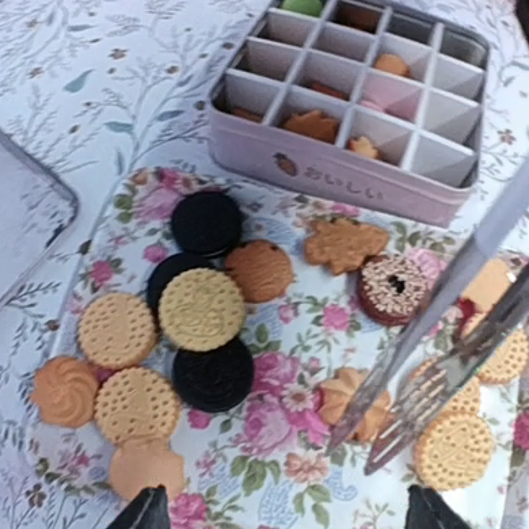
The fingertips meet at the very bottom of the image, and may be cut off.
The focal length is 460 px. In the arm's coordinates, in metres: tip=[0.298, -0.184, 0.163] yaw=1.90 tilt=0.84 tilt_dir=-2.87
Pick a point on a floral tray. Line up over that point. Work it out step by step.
Floral tray: pixel (265, 486)
Spot straight below the gripper: (270, 480)
Gap right in the picture ≈ -0.003 m
Gap up in the picture ≈ -0.003 m
Picture right, in the arm's axes = (cos(yaw), sin(yaw)) = (cos(1.90), sin(1.90)) = (-0.323, 0.946)
Picture up, in the arm's axes = (-sin(yaw), cos(yaw)) = (-0.946, -0.323)
Move = gap right × picture right + gap up × picture up = -0.003 × (-0.323, 0.946) + (-0.003) × (-0.946, -0.323) = (0.004, -0.002) m
Goal = tip + move = (0.298, -0.184) + (0.004, -0.002) = (0.302, -0.186) m
Distance to move = √(0.004² + (-0.002)²) = 0.004 m
Already lined up (within 0.02 m)? 0.004 < 0.02, so yes
